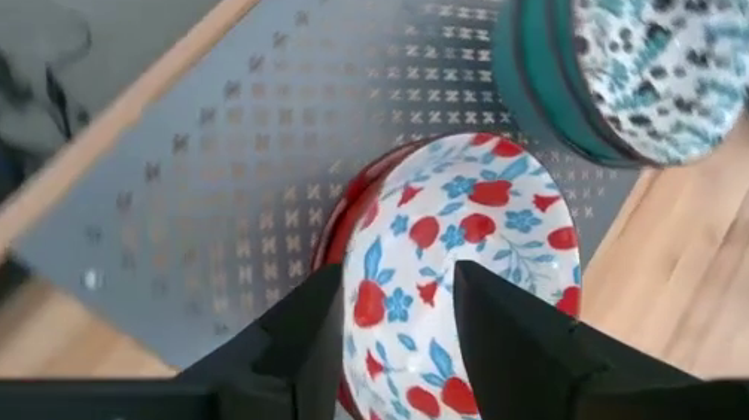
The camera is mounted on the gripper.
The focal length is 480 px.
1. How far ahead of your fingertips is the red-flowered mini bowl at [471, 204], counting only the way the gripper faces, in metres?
Around 0.103 m
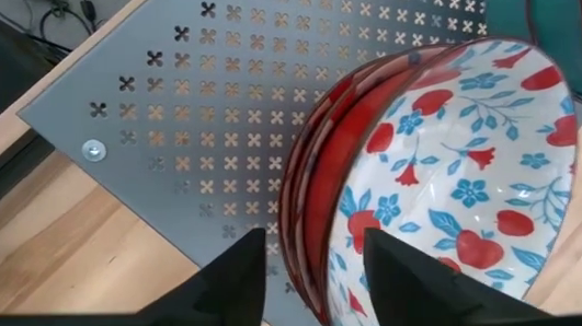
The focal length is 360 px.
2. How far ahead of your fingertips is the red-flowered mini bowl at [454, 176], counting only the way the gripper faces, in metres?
Around 0.060 m
